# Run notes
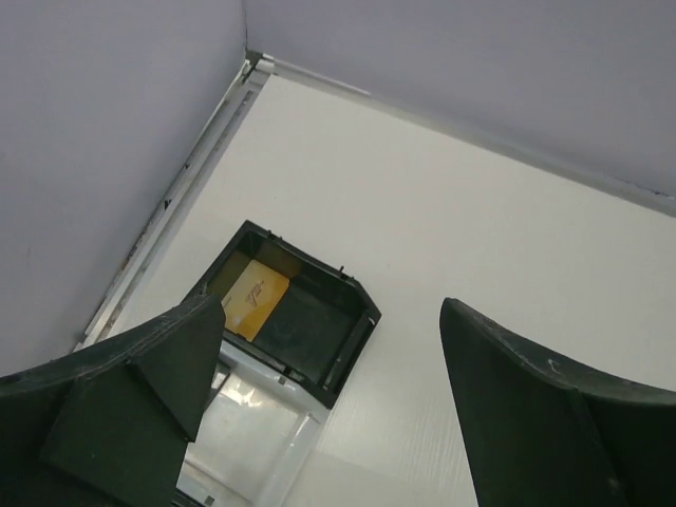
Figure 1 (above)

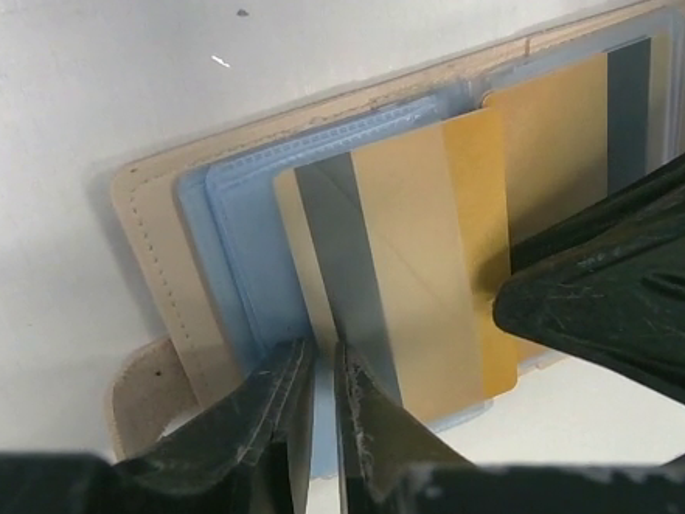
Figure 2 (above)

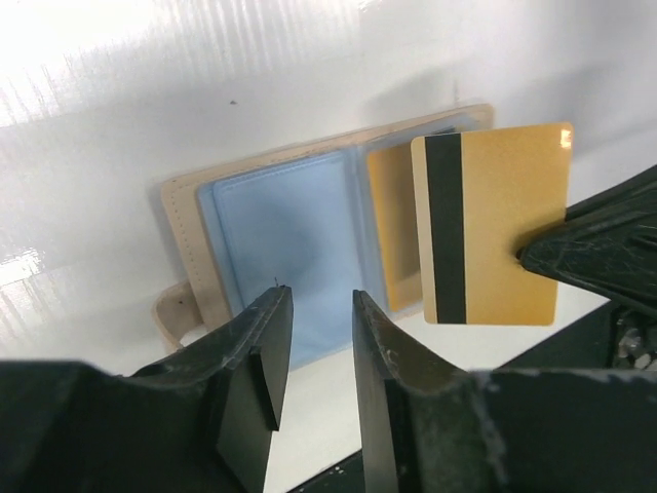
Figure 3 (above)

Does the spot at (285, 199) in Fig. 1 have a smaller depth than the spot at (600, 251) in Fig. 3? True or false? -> false
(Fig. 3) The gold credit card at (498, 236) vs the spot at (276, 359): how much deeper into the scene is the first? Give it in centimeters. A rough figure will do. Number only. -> 3
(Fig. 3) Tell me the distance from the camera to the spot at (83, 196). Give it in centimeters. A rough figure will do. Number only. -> 14
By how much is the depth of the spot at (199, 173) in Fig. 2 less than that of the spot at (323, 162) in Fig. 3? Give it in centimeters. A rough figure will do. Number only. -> 4
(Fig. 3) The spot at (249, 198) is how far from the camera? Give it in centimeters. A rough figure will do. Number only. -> 16
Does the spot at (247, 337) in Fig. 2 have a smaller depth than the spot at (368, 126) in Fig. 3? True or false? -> true
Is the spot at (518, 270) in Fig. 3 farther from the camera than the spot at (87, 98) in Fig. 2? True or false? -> true
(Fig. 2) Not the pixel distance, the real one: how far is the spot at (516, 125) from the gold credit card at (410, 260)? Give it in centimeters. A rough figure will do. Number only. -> 4
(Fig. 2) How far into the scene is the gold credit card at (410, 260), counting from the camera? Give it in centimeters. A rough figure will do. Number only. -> 15
